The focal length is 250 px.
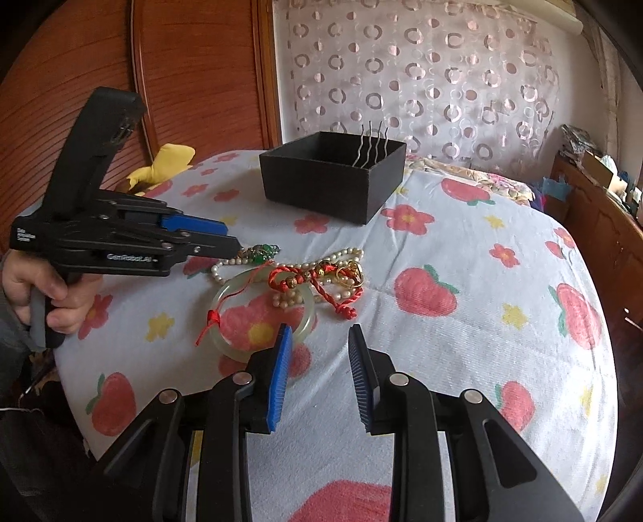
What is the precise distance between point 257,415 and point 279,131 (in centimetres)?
251.9

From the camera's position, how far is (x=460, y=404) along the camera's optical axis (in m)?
0.06

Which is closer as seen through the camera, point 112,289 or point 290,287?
point 290,287

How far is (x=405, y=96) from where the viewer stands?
1.49 meters

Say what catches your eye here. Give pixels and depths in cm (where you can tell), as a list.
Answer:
- patterned curtain [421,72]: 129.6 cm
- yellow plush toy [164,165]: 57.9 cm
- pale jade bangle [241,317]
- wooden headboard [180,80]: 63.4 cm

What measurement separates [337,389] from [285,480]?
57mm

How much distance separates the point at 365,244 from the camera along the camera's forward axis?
0.21 meters

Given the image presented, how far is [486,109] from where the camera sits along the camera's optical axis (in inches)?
48.93

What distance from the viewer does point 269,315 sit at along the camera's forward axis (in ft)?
0.52

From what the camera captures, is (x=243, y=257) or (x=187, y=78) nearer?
(x=243, y=257)

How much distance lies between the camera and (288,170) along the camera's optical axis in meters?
0.23

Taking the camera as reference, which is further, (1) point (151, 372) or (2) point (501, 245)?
(2) point (501, 245)

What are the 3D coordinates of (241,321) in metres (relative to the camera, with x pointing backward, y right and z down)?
(-0.156, -0.052, 0.033)

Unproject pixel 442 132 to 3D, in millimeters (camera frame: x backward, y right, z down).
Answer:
(-1559, 963, -1094)

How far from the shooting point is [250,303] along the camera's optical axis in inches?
6.55

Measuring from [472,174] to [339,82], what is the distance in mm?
1368

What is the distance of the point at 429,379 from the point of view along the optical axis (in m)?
0.12

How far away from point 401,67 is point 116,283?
2111 millimetres
